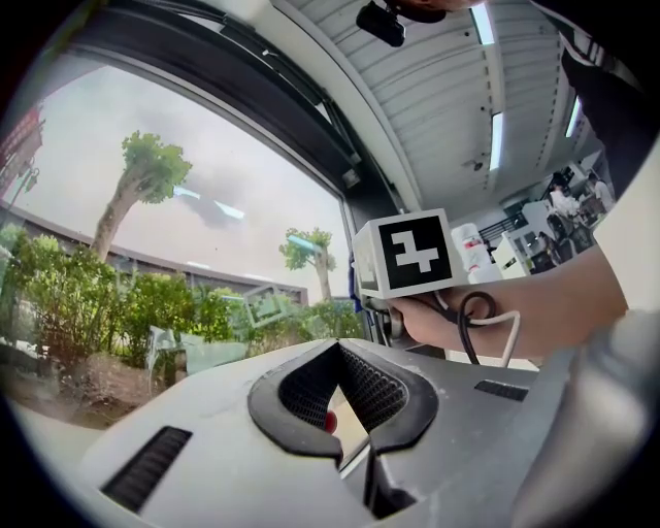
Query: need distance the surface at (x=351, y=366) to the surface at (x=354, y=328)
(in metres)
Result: roughly 0.22 m
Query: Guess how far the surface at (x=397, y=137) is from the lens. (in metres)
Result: roughly 1.89 m
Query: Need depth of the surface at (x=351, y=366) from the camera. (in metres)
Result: roughly 0.09 m
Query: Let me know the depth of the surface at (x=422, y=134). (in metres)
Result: roughly 1.86 m
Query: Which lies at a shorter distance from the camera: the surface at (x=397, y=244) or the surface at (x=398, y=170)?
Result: the surface at (x=397, y=244)
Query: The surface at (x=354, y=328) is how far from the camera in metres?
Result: roughly 0.29 m
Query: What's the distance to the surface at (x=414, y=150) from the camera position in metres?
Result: roughly 2.10 m
